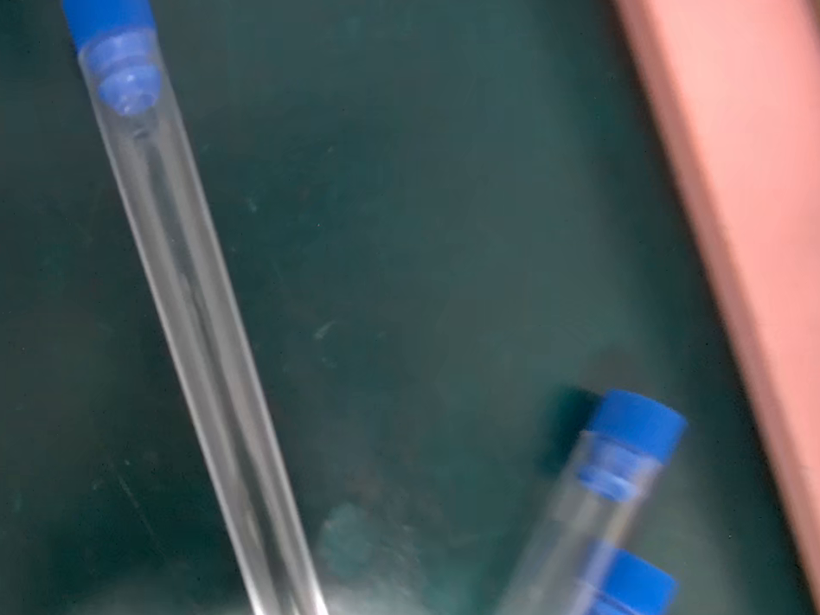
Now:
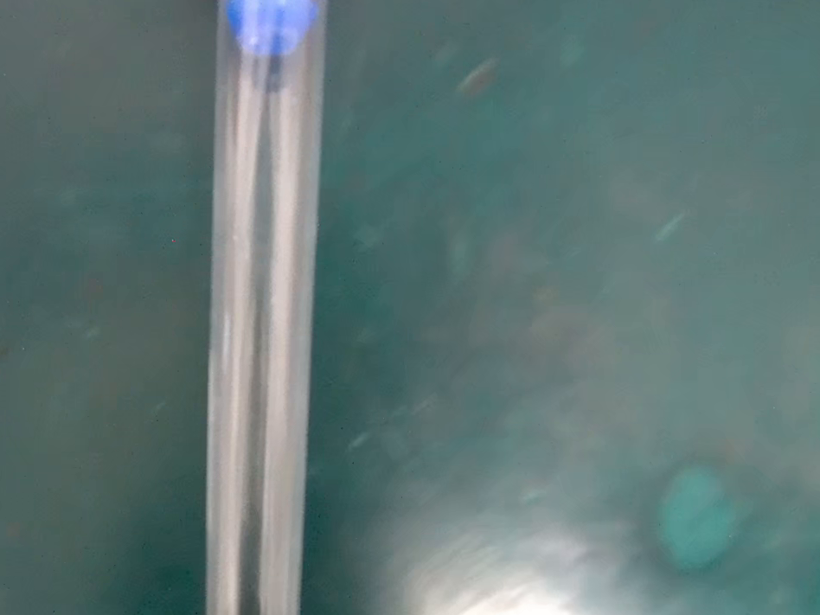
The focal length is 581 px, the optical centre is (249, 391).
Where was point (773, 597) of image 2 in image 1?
[399, 595]
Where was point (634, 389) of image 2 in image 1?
[301, 447]
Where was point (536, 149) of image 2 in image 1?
[229, 272]
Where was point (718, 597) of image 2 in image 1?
[362, 597]
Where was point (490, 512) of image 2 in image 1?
[199, 538]
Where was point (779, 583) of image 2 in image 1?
[402, 585]
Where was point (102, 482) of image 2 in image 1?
out of view
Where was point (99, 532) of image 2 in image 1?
out of view
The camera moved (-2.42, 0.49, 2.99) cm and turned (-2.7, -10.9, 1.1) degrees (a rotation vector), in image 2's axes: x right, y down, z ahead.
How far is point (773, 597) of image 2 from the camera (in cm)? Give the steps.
Same point in image 1: (399, 595)
Lens distortion: small, but non-square pixels can throw off triangulation
Depth ≈ 8.9 cm
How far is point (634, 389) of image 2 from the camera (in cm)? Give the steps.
Same point in image 1: (301, 447)
Lens distortion: small
With the camera's turn undone = (301, 447) rotated by (2.7, 10.9, -1.1) degrees = (416, 419)
Parallax in x = 416 - 634 = -218 px
Pixels from centre = 416 - 249 = 167 px
Depth = (focal length * move right - pixels from centre * move ahead) / parallax = (581 * (-2.42) - 167 * 2.99) / (-218) = (-1406.02 - 499.33) / (-218) = -1905.35 / (-218) = 8.7 cm
